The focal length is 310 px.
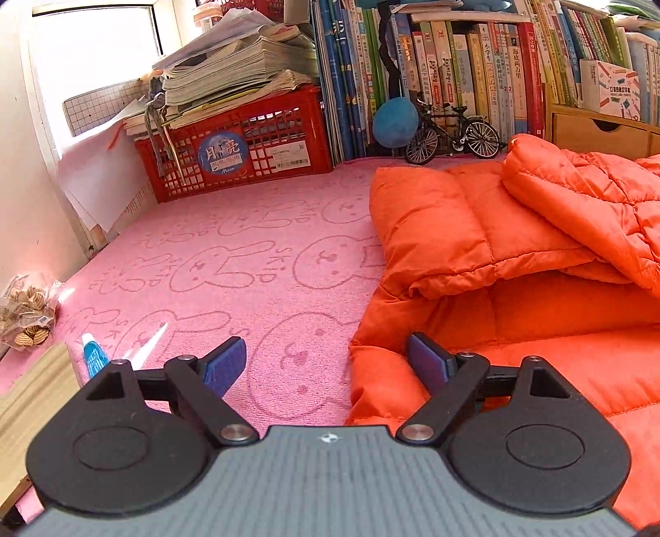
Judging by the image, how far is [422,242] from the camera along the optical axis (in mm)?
162

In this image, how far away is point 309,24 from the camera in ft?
1.168

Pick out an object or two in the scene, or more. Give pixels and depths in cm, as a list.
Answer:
- pink bunny-print towel cover (231, 264): 27.3 cm

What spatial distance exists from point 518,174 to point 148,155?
59.2 cm

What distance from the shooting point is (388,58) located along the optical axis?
0.362 meters

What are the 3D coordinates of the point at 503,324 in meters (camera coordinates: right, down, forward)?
(0.092, 0.030, 0.143)

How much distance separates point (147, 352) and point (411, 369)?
0.594ft

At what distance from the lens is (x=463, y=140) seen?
39.7 centimetres

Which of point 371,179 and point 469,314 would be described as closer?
point 469,314

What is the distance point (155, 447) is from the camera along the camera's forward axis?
4.9 cm

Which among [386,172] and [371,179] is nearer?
[386,172]

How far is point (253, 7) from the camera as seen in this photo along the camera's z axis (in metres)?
0.344

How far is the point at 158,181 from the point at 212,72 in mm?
260

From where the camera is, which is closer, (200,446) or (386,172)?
(200,446)

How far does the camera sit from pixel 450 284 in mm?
145

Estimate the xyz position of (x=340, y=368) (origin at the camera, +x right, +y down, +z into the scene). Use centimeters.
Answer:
(0.6, 5.3, 15.8)

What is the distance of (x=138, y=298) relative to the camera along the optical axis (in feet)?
0.846

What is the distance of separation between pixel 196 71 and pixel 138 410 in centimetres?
47.6
